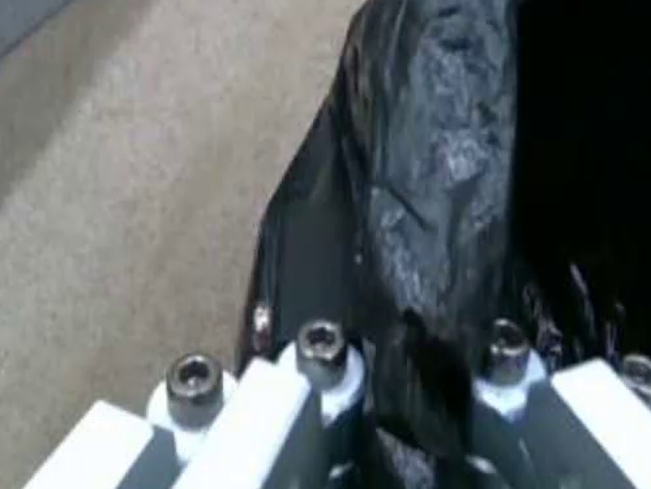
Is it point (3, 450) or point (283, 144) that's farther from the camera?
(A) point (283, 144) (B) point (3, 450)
(A)
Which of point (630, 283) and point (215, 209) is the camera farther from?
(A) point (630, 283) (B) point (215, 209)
(B)
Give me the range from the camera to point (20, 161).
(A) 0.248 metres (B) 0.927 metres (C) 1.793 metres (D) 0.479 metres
(D)
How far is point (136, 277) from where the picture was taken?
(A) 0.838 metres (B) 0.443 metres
(B)
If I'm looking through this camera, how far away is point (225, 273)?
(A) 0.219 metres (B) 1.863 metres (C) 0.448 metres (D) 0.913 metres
(C)
